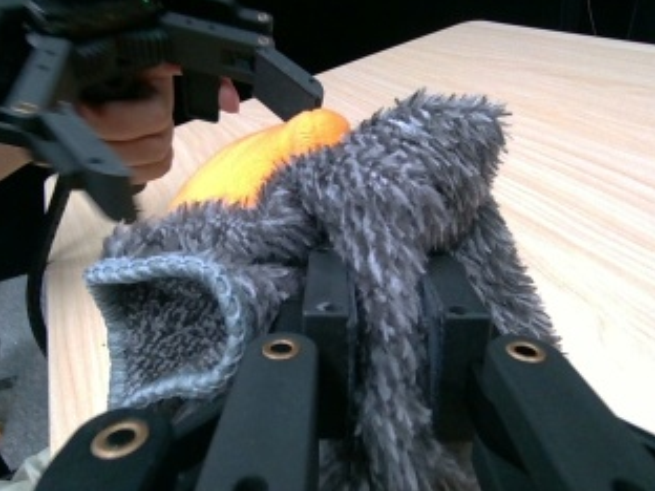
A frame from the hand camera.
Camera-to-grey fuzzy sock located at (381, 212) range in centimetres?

8.6

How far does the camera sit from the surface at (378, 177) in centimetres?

8.7

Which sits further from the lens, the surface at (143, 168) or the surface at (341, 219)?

surface at (143, 168)

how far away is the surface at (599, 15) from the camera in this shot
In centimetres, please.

128.2

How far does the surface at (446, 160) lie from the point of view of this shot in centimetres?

8.9

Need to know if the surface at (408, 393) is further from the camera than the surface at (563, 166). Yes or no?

no

